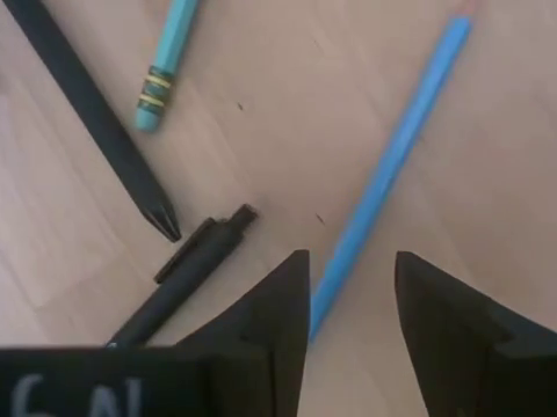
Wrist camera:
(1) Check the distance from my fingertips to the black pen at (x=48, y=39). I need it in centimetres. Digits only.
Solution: 13.0
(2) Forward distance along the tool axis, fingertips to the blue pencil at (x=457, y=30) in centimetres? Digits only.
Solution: 3.5
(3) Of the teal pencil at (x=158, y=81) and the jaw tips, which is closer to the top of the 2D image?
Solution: The teal pencil at (x=158, y=81).
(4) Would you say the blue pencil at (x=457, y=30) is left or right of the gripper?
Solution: right
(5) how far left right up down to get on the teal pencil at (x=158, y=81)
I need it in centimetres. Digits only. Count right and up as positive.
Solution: (-6.6, +5.1)
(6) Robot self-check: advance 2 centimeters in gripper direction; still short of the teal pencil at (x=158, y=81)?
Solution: Yep.
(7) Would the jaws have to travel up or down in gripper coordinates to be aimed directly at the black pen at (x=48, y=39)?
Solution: up
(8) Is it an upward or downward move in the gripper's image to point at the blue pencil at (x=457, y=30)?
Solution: up
